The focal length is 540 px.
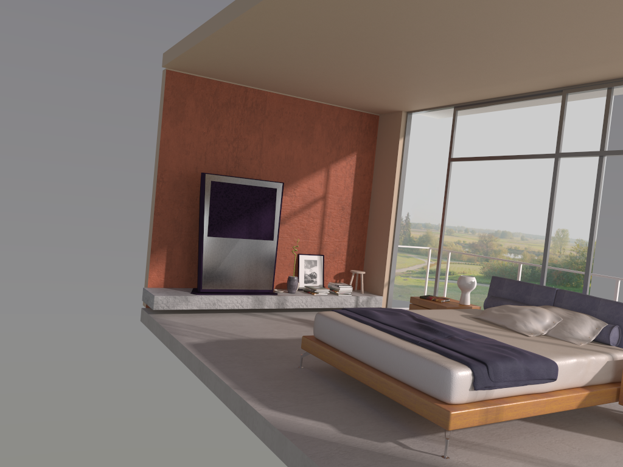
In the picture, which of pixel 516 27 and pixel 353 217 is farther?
pixel 353 217

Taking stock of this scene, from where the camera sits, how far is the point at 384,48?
5284mm

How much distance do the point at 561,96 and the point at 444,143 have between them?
18.6m

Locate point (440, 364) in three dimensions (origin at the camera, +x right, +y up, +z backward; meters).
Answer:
(0.88, -0.90, -3.69)

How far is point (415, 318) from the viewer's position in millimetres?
4961

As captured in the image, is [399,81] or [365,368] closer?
[365,368]

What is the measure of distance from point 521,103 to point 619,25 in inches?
114

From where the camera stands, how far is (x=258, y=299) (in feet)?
24.1

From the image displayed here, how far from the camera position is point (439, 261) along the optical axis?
25.0ft

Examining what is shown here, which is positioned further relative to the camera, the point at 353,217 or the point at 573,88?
the point at 353,217

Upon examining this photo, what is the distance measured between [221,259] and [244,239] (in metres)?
0.43

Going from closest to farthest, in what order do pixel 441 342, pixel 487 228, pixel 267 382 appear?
1. pixel 441 342
2. pixel 267 382
3. pixel 487 228

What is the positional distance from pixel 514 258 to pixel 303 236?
18552mm

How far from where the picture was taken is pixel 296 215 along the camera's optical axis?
8187mm

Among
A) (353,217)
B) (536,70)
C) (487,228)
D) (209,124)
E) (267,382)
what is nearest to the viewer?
(267,382)

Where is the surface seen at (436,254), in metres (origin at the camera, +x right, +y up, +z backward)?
(5.76, -0.97, -24.84)

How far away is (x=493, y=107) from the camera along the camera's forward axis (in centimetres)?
748

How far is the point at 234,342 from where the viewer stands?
585 centimetres

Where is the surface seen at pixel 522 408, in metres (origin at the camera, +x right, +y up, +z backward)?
(1.50, -1.25, -3.85)

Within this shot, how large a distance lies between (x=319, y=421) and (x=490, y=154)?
22.5 meters

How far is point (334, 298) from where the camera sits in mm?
7974

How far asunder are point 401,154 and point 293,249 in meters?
2.23

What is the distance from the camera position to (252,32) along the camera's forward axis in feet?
17.1
